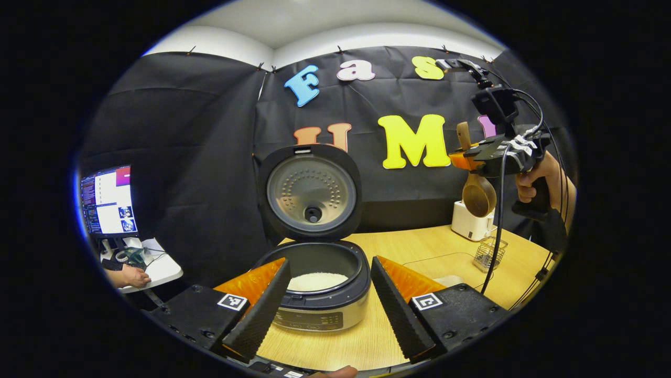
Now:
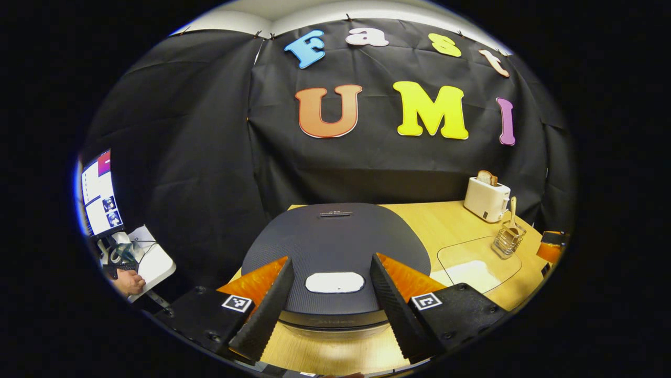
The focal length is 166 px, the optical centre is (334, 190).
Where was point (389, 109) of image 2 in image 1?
[375, 144]
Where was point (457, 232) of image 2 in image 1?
[439, 254]
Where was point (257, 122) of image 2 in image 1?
[261, 157]
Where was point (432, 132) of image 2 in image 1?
[414, 163]
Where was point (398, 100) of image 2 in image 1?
[382, 135]
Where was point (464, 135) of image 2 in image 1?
[446, 162]
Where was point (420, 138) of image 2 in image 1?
[404, 170]
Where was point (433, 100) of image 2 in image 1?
[415, 131]
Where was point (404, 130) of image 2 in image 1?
[389, 164]
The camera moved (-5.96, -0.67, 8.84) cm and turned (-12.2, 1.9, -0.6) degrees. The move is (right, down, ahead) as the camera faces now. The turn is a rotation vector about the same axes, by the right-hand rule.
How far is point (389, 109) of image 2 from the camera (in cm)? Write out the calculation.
In image 1: (375, 144)
Lens distortion: too large to triangulate
Depth by eye ~ 59.8 cm
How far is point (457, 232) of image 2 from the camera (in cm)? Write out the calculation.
In image 1: (439, 254)
Lens distortion: too large to triangulate
Depth by eye ~ 43.0 cm
